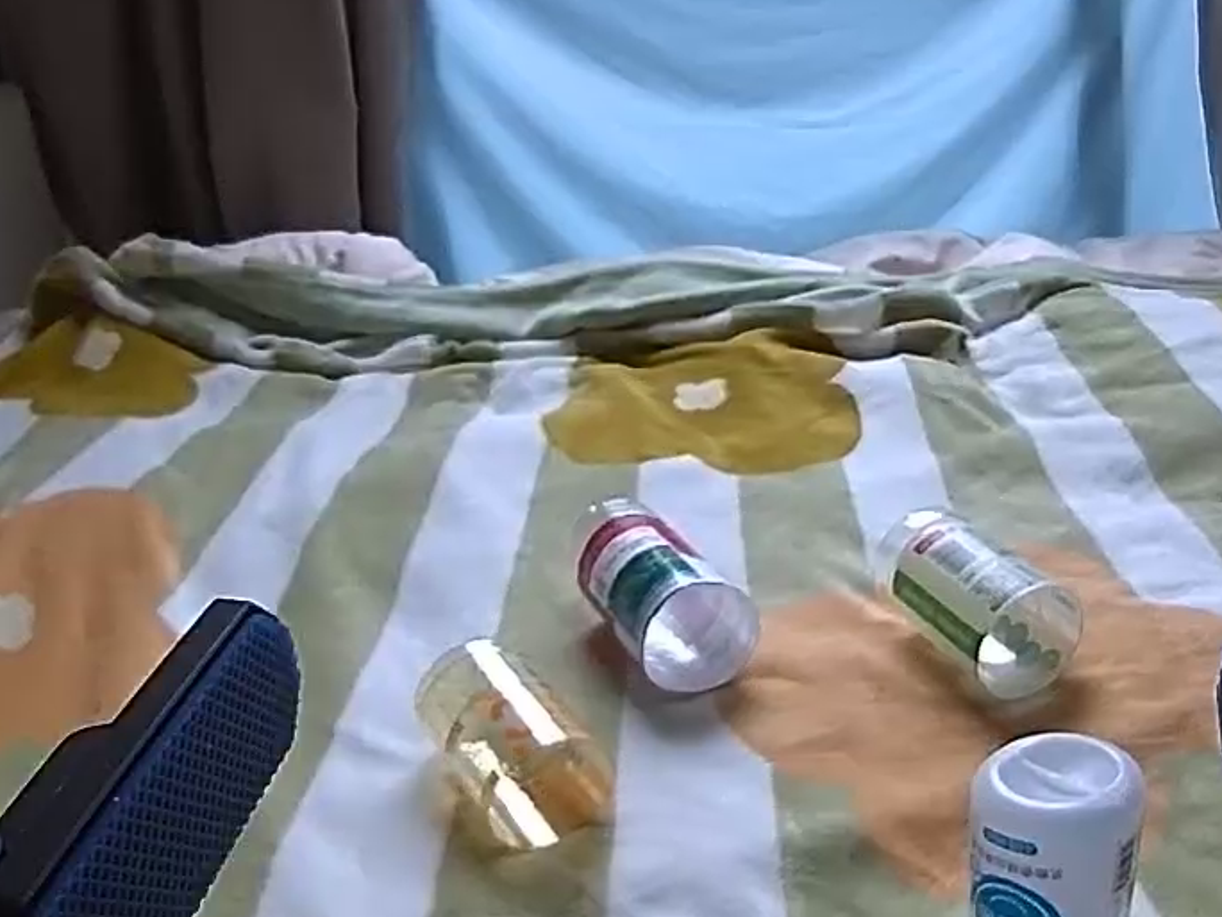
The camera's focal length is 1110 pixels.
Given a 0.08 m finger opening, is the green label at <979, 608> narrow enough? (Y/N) Y
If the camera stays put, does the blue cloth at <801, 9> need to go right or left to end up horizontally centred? left
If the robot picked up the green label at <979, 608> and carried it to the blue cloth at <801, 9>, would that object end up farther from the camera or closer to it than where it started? farther
